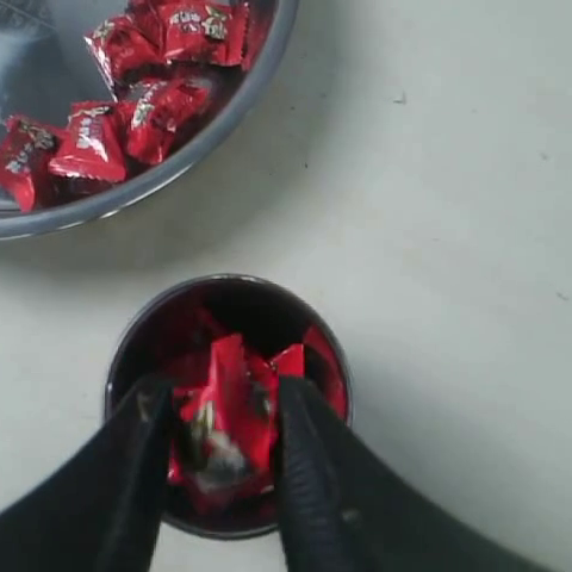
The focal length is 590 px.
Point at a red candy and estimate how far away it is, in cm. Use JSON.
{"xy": [18, 166], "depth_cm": 20.9}
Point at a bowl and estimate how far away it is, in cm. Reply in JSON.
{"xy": [253, 306], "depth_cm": 17.1}
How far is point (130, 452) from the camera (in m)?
0.085
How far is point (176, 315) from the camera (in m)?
0.168
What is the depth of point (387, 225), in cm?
24.4
